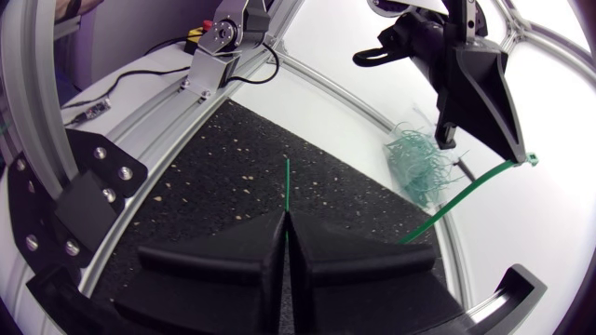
Input: how far between the point at (162, 240) and the point at (264, 105)
Use mm. Leave out the unit.
Output: 332
Input: how far between the point at (202, 182) and the point at (124, 59)
Use mm. Leave out the unit.
Output: 1480
Input: how far between the point at (148, 70) and the point at (288, 55)
Use mm. Leave out the unit.
Output: 450
Input: At what distance from the camera does the point at (288, 55) appear, in mm? Leave out the unit.
Output: 641
Input: Tell which is farther away: the point at (202, 182) or the point at (148, 70).
Output: point at (148, 70)
Input: camera to the point at (162, 240) distance pls
Use mm. Leave out the unit.
Output: 163
